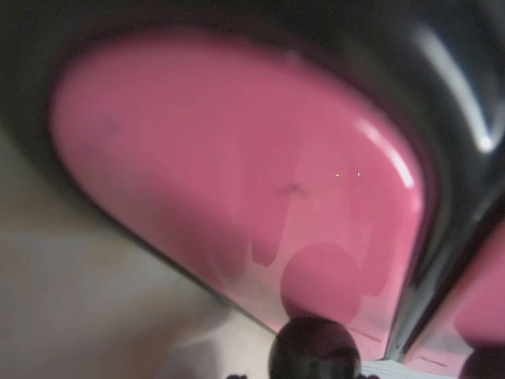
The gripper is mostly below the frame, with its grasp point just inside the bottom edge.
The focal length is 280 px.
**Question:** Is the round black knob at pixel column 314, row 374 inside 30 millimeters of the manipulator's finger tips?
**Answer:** Yes

